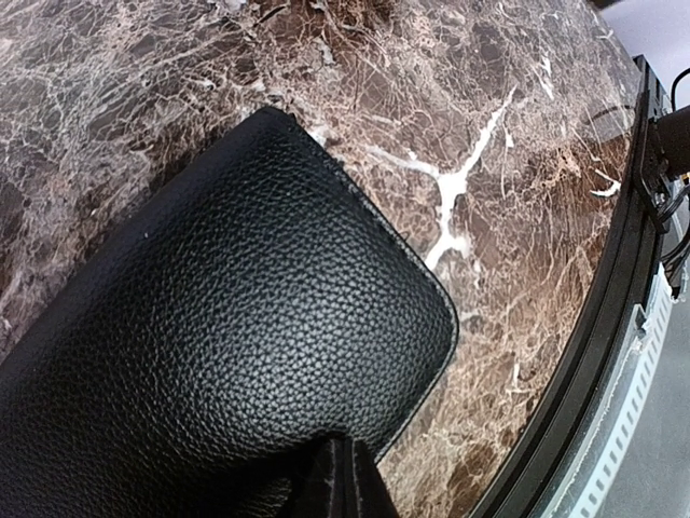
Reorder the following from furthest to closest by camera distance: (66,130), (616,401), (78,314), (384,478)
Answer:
(616,401)
(384,478)
(66,130)
(78,314)

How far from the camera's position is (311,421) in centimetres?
9.1

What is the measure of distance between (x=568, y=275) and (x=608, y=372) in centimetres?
7.8

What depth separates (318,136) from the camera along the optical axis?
0.14 meters

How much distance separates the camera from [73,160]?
0.349 ft

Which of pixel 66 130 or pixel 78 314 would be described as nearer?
pixel 78 314

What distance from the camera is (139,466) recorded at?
7.4cm

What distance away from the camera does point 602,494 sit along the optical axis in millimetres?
175

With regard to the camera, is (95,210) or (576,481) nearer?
(95,210)

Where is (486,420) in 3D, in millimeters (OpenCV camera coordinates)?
(69, 73, 149)

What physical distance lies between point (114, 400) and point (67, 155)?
0.09m

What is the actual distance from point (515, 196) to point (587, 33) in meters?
0.27

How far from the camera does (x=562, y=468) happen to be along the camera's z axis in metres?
0.16

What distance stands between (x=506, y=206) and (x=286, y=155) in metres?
0.12

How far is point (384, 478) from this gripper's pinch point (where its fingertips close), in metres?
0.05

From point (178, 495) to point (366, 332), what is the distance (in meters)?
0.07

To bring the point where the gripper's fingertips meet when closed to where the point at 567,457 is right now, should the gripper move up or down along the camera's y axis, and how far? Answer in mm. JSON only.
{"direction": "down", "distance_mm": 61}

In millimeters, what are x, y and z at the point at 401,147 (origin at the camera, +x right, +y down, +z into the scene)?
(29, -49, 154)

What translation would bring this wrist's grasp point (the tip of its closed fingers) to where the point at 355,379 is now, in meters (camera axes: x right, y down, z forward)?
(0.003, -0.022, 0.005)

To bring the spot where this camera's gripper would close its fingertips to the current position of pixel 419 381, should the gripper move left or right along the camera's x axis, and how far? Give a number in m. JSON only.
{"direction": "right", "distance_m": 0.023}

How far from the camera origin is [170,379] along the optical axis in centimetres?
8.1

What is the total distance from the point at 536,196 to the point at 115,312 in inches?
7.86

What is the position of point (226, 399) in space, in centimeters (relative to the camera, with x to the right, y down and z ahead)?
(-2.7, 3.4, 8.4)

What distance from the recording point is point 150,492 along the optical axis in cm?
7.3

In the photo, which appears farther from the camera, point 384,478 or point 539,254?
point 539,254

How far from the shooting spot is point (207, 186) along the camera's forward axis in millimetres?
93

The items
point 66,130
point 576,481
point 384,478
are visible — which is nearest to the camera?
point 66,130
